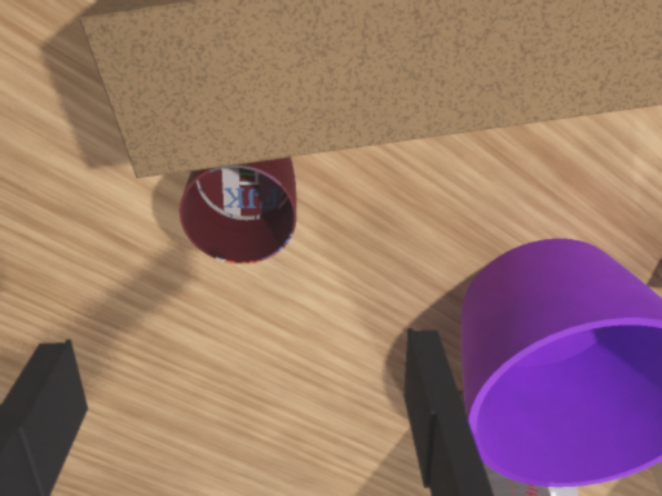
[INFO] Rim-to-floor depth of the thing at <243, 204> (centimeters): 3.7
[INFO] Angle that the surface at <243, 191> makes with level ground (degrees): 0
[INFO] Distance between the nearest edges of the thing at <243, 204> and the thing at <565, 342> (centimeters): 10.5
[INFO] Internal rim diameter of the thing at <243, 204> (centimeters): 4.7
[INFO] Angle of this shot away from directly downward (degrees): 35
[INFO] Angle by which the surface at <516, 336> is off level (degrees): 84
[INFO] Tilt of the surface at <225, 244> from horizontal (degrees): 89
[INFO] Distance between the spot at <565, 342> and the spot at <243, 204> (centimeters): 20.8
